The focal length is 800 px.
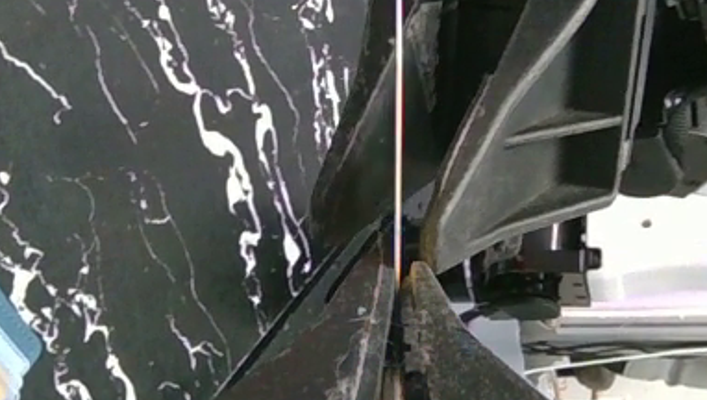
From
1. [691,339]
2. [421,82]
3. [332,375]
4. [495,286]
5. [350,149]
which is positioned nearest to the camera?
[332,375]

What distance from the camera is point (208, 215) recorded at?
404 millimetres

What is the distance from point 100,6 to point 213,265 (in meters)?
0.135

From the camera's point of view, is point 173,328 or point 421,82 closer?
point 421,82

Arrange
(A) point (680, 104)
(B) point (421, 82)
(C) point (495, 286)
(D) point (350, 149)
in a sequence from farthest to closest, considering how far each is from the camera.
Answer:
(C) point (495, 286) → (A) point (680, 104) → (B) point (421, 82) → (D) point (350, 149)

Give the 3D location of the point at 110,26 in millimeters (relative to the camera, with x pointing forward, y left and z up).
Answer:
(353, 105, 75)

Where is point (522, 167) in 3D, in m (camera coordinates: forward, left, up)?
(0.195, -0.042, 0.008)

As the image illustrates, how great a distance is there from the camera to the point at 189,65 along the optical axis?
40.0 cm

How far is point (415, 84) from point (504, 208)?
0.041m

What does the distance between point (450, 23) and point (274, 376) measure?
15.2cm

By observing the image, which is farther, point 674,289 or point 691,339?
point 691,339

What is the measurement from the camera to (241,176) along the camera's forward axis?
0.433m

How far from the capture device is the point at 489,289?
1.720 ft

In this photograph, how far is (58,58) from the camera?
326 millimetres

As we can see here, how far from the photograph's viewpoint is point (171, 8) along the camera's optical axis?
0.389 meters

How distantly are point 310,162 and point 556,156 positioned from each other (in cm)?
29.5

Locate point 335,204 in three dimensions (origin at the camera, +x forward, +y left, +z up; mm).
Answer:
(178, 4, -1)

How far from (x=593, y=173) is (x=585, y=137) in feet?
0.033

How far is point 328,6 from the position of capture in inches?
21.04

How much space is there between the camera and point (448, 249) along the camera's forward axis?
17.1 centimetres

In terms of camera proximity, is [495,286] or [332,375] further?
[495,286]

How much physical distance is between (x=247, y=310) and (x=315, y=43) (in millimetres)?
182

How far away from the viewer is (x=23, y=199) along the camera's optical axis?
0.306 m
